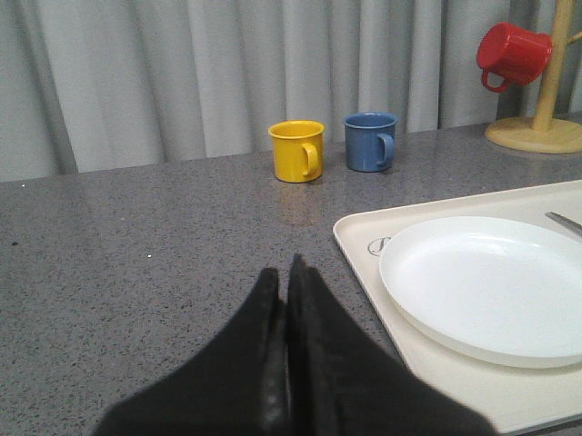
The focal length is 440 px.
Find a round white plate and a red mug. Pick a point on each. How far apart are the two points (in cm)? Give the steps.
Round white plate: at (489, 286), depth ≈ 37.9 cm
Red mug: at (516, 54), depth ≈ 61.3 cm
Difference across the image ≈ 30.5 cm
Depth difference = 61.3 - 37.9 = 23.4 cm
Total distance = sqrt(difference across the image^2 + depth difference^2) = sqrt(30.5^2 + 23.4^2) = 38.4 cm
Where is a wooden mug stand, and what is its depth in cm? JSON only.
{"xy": [542, 133], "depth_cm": 69.6}
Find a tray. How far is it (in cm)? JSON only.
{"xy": [520, 400], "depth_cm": 28.0}
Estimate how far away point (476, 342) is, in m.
0.323
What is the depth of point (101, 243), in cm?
49.5
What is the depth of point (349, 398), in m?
0.063
